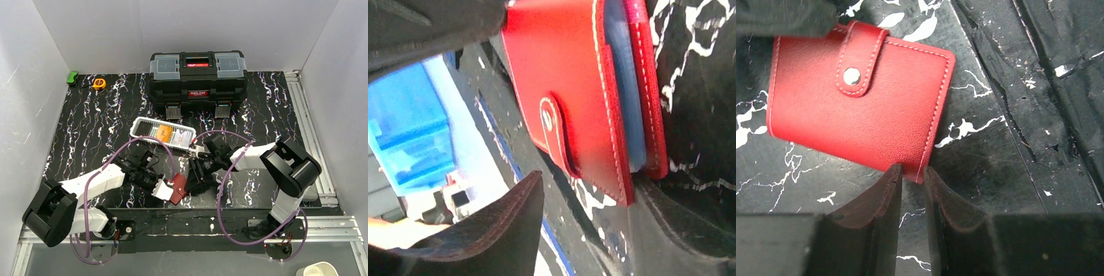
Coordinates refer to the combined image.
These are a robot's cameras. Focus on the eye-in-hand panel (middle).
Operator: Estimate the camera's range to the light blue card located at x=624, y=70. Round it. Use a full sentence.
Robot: From where the picture was taken, the light blue card located at x=624, y=70 is about 0.11m away.
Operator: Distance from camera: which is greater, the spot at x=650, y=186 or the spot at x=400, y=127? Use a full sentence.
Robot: Of the spot at x=650, y=186 and the spot at x=400, y=127, the more distant from the viewpoint is the spot at x=400, y=127.
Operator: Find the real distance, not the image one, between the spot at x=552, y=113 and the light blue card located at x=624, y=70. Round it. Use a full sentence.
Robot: A straight line from the spot at x=552, y=113 to the light blue card located at x=624, y=70 would be 0.05m long.
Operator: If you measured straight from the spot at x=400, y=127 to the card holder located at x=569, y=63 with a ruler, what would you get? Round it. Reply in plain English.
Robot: Straight-line distance, the spot at x=400, y=127 to the card holder located at x=569, y=63: 0.47m.
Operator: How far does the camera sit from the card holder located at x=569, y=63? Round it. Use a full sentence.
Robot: The depth of the card holder located at x=569, y=63 is 0.13m.
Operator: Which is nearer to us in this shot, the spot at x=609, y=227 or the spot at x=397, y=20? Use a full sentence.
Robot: Of the spot at x=397, y=20 and the spot at x=609, y=227, the one nearer the lens is the spot at x=397, y=20.
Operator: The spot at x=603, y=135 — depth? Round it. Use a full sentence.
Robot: From where the picture was taken, the spot at x=603, y=135 is about 0.12m away.
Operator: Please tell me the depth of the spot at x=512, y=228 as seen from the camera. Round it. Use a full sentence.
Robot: Looking through the camera, the spot at x=512, y=228 is about 0.10m away.
